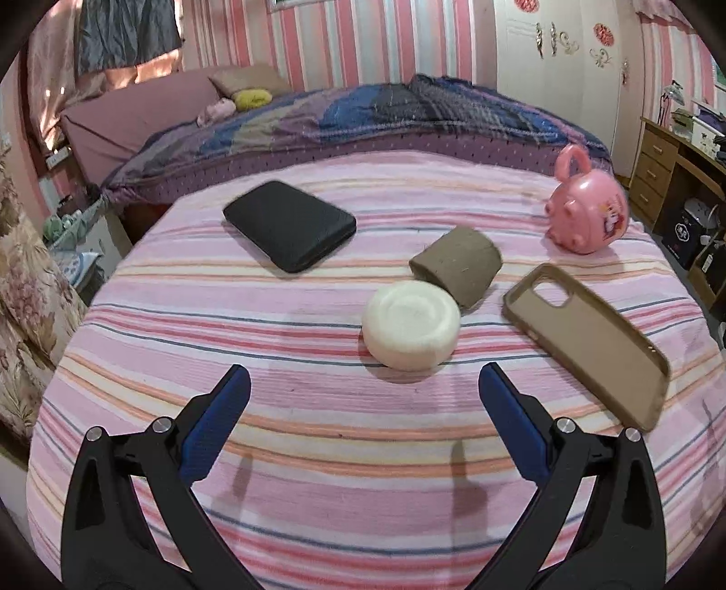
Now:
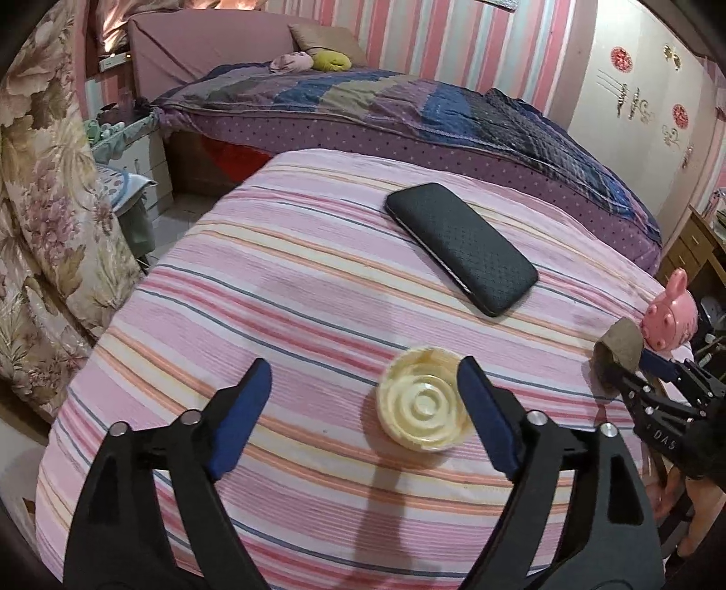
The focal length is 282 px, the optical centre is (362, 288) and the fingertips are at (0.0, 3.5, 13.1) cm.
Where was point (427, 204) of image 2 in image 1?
[253, 201]
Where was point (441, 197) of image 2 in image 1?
[269, 190]
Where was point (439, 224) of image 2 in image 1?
[259, 212]
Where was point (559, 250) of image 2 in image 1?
[403, 189]
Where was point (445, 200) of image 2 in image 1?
[272, 191]
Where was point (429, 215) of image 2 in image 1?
[253, 208]
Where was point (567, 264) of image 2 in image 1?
[410, 199]
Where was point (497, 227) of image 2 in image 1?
[326, 194]
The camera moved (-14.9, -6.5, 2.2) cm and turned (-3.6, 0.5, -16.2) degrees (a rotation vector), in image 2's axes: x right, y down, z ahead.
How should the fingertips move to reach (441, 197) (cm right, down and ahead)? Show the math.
Same point in image 1: (269, 190)
Lens distortion: too large to triangulate
Depth by eye: about 26.2 cm
Right of the camera: about 7.9 cm
Down from the camera: about -9.1 cm
From the fingertips = (right, down, depth) - fingertips = (7.9, -9.1, 26.2) - (0.0, 3.5, 13.1) = (7.9, -12.6, 13.1) cm
Between the fingers? no
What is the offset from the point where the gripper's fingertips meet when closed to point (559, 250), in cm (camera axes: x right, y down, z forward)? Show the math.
Same point in image 1: (403, 189)
Lens distortion: too large to triangulate
Depth by eye: about 25.9 cm
Right of the camera: about 22.3 cm
Down from the camera: about -4.4 cm
From the fingertips = (right, down, depth) - fingertips = (22.3, -4.4, 25.9) - (0.0, 3.5, 13.1) = (22.3, -7.9, 12.8) cm
Between the fingers? no
